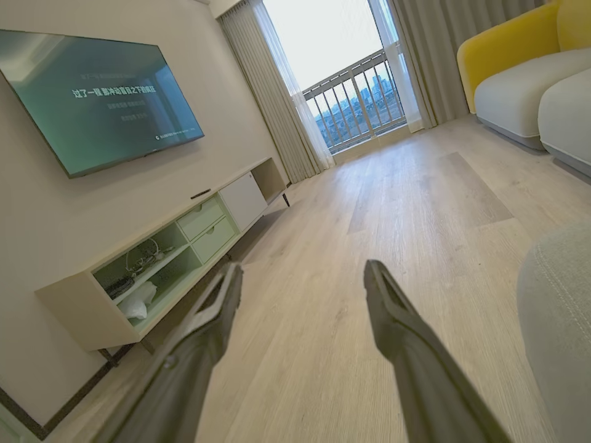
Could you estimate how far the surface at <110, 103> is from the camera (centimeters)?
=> It's about 171.2 cm away.
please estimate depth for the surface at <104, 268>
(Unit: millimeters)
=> That's 1339 mm.
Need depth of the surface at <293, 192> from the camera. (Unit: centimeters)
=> Somewhere near 344.4 cm.
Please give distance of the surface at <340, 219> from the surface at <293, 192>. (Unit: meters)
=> The distance is about 1.574 m.
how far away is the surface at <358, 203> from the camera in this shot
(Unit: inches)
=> 81.5 in or so.
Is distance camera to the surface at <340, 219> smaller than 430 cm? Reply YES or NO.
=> YES
